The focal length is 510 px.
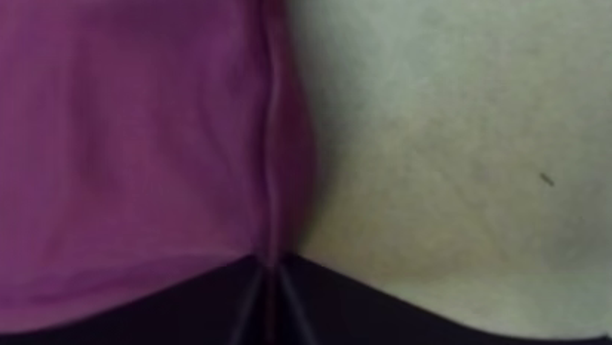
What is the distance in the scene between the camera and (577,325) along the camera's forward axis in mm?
103

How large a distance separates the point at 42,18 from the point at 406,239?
10.4 centimetres

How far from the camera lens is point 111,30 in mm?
109

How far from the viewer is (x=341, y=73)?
10.5cm

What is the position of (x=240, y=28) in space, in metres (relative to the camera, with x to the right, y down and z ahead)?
(-0.013, -0.030, 0.101)

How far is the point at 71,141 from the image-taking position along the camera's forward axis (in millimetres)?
117

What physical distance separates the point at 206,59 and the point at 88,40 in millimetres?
32

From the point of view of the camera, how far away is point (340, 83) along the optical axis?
4.16 inches

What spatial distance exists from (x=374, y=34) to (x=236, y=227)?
51mm

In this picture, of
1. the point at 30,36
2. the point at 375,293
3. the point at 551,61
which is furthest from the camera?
the point at 30,36

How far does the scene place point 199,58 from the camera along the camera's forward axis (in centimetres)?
10.5

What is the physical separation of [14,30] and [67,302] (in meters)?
0.077

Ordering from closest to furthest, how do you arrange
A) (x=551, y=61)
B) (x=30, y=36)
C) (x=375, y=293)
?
(x=375, y=293), (x=551, y=61), (x=30, y=36)

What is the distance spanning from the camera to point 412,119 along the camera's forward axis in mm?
104

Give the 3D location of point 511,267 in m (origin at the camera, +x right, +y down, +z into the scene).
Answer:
(0.045, 0.021, 0.104)

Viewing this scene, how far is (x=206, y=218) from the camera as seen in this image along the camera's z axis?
11.2 centimetres

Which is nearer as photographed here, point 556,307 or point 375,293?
point 375,293

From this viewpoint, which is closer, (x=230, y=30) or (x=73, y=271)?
(x=230, y=30)

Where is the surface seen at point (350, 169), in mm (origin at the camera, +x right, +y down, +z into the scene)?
(9, -1, 108)

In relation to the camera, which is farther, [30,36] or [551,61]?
[30,36]

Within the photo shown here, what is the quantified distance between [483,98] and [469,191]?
0.020 metres

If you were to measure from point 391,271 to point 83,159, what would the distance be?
0.255 ft

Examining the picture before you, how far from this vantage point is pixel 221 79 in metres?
0.104
